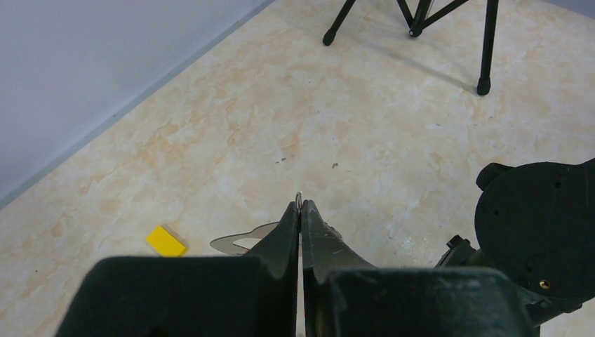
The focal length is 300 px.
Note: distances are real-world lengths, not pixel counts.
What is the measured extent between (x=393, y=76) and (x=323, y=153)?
0.19 meters

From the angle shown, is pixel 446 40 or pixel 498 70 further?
pixel 446 40

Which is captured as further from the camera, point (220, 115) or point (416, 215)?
point (220, 115)

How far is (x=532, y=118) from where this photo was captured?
0.45 m

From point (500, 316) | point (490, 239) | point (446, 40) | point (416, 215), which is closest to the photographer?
point (500, 316)

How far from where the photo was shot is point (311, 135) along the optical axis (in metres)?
0.46

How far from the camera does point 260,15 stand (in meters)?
0.59

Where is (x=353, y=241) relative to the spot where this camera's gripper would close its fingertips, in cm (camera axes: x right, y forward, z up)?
(6.5, 23.2, -7.2)

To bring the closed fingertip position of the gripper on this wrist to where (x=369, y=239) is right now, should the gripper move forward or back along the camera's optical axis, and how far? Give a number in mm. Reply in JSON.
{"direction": "forward", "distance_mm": 232}

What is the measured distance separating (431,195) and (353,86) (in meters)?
0.21

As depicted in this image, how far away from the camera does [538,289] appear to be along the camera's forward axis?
0.12 meters

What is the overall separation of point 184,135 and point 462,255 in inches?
15.94

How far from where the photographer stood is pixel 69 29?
0.40 m

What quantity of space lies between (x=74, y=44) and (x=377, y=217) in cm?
47.3

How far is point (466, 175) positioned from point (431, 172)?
0.158 ft

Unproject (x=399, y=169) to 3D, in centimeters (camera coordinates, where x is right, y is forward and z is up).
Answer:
(13.6, 42.4, -0.1)

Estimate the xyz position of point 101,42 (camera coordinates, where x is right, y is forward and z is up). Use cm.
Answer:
(-29.2, 43.5, 18.3)

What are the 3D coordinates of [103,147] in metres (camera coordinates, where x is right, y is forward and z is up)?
(-0.309, 0.467, 0.033)

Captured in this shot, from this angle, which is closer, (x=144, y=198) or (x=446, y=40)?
(x=144, y=198)

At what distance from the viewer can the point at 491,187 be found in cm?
14.2

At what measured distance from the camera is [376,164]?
42.9 cm

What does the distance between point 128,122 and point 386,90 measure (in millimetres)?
420

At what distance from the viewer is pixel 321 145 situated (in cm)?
44.7

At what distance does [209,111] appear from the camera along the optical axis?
1.601 feet

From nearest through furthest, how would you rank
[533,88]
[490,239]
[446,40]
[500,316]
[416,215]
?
[500,316] → [490,239] → [416,215] → [533,88] → [446,40]

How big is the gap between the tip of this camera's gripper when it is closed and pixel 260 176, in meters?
0.29

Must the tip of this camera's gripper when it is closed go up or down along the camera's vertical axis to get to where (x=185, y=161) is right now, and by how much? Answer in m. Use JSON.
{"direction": "up", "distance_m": 0.029}
